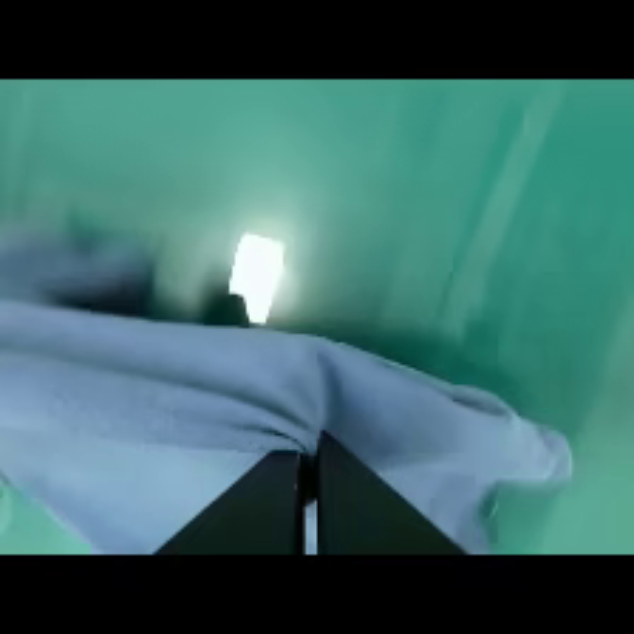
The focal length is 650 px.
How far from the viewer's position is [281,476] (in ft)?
0.45

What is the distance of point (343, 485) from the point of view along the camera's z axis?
0.438ft

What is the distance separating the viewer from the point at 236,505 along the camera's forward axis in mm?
121

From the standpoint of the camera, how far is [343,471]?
140 mm

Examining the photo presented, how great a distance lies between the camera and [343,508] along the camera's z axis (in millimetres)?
123

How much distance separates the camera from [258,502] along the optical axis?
12.3 cm

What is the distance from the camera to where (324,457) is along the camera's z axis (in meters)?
0.15
